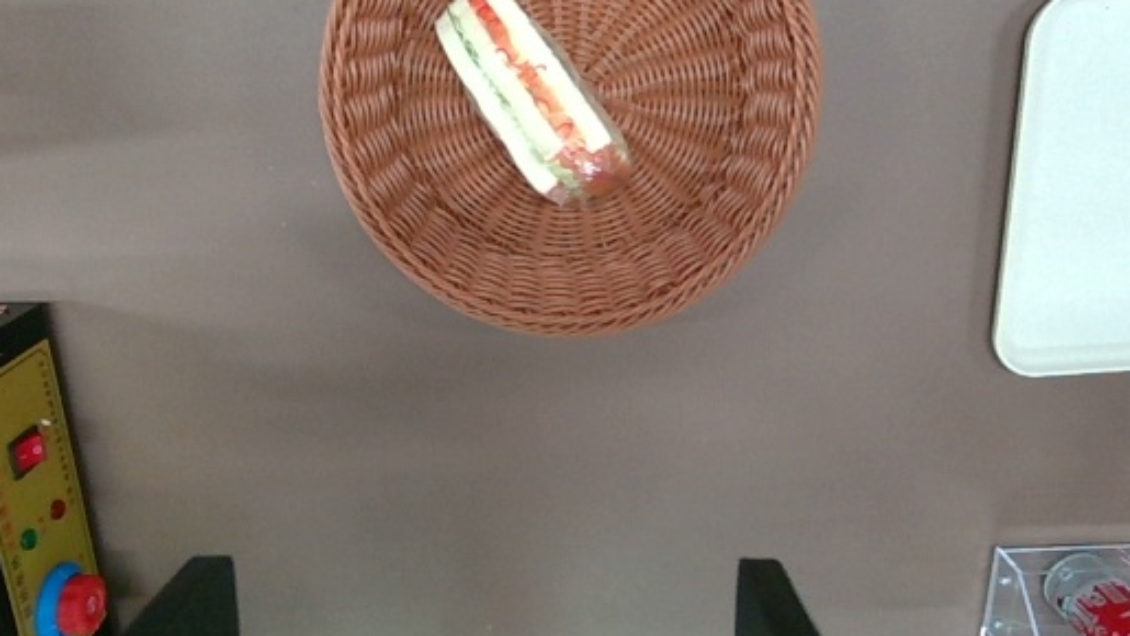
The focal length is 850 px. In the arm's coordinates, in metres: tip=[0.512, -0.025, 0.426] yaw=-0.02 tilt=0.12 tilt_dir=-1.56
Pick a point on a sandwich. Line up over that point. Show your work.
Sandwich: at (529, 91)
Going straight down, the gripper lands at: (531, 199)
Gap right in the picture ≈ 0.003 m
Gap up in the picture ≈ 0.074 m
Picture right, in the arm's axes = (cos(yaw), sin(yaw)) = (cos(-0.02), sin(-0.02)) = (1.000, -0.020)
Picture up, in the arm's axes = (-sin(yaw), cos(yaw)) = (0.020, 1.000)
Move = gap right · picture right + gap up · picture up = 0.003 · (1.000, -0.020) + 0.074 · (0.020, 1.000) = (0.004, 0.074) m
New position = tip + move = (0.512, -0.025) + (0.004, 0.074) = (0.516, 0.049) m
Distance to move = √(0.004² + 0.074²) = 0.074 m
Lined up to begin with (within 0.02 m)? 0.074 ≥ 0.02, so no
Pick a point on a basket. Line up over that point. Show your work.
Basket: at (727, 200)
Going straight down, the gripper lands at: (531, 199)
Gap right in the picture ≈ 0.126 m
Gap up in the picture ≈ 0.002 m
Picture right, in the arm's axes = (cos(yaw), sin(yaw)) = (cos(-0.02), sin(-0.02)) = (1.000, -0.020)
Picture up, in the arm's axes = (-sin(yaw), cos(yaw)) = (0.020, 1.000)
Move = gap right · picture right + gap up · picture up = 0.126 · (1.000, -0.020) + 0.002 · (0.020, 1.000) = (0.126, -0.001) m
New position = tip + move = (0.512, -0.025) + (0.126, -0.001) = (0.638, -0.026) m
Distance to move = √(0.126² + (-0.001)²) = 0.126 m
Lined up to begin with (within 0.02 m)? 0.126 ≥ 0.02, so no
